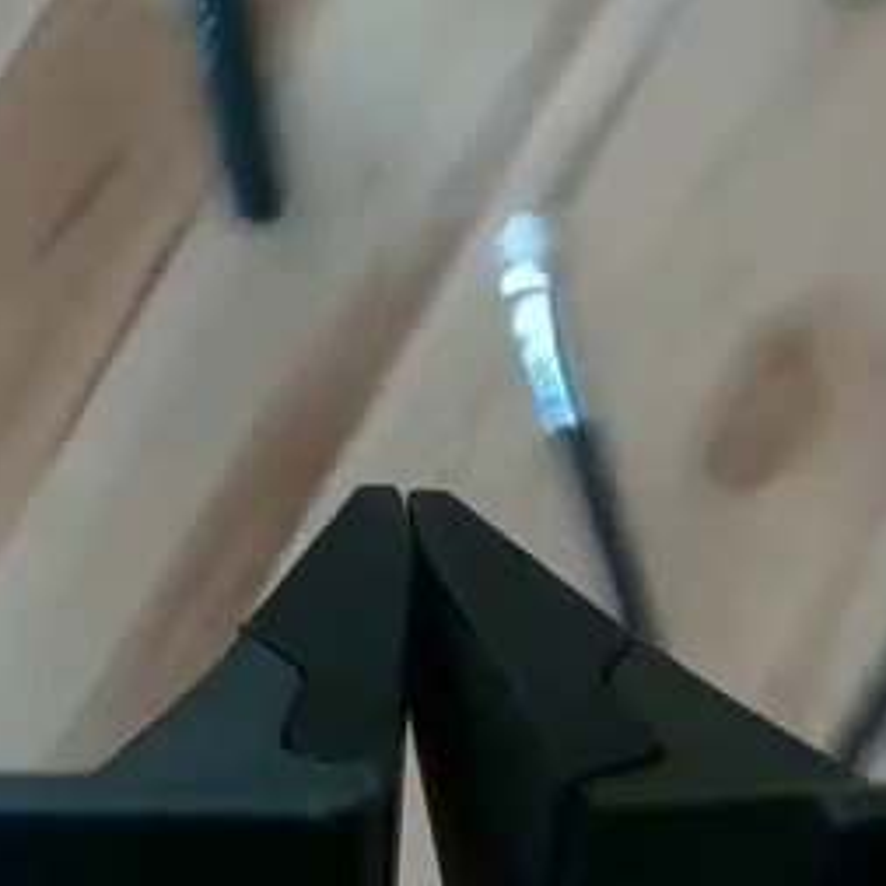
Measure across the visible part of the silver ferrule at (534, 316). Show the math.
Actual size ≈ 3.9 cm
Opposite edges: (518, 219), (555, 433)
Size in pixels = √((555 − 518)² + (433 − 219)²) = 217 px
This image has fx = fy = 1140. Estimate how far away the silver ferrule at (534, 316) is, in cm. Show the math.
Depth = focal length × actual size ÷ size in pixels = 1140 × 3.9 ÷ 217 = 20.5 cm
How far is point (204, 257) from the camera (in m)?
0.204
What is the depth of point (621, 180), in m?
0.209
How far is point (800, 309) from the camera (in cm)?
21.0
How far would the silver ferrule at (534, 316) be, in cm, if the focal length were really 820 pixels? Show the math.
Depth = focal length × actual size ÷ size in pixels = 820 × 3.9 ÷ 217 = 14.7 cm
